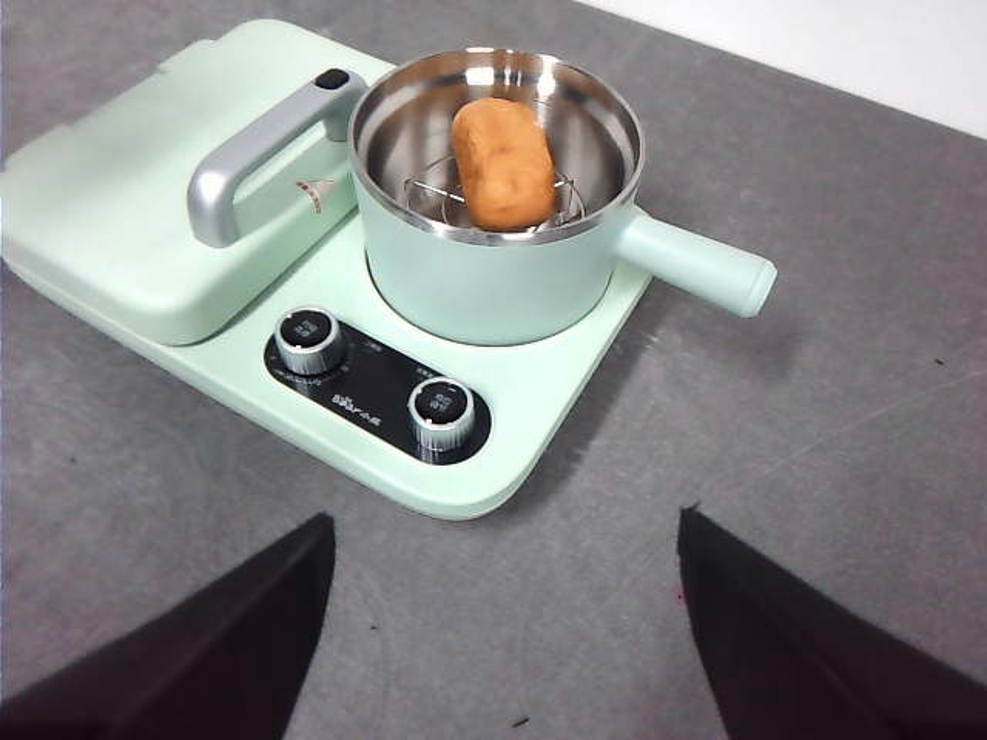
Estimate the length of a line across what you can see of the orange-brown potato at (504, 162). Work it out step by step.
Physical size: about 5.0 cm
Edges: (458, 171), (549, 155)
Size in the image = sqrt((549 - 458)^2 + (171 - 155)^2) = 92 px
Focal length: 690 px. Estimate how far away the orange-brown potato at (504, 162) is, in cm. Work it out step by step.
Distance = focal length * physical size / size in the image = 690 * 5.0 / 92 = 37.5 cm
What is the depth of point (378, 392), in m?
0.368
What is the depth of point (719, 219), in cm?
54.7
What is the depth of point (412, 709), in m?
0.333
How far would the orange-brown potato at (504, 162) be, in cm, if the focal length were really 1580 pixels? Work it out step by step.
Distance = focal length * physical size / size in the image = 1580 * 5.0 / 92 = 85.9 cm
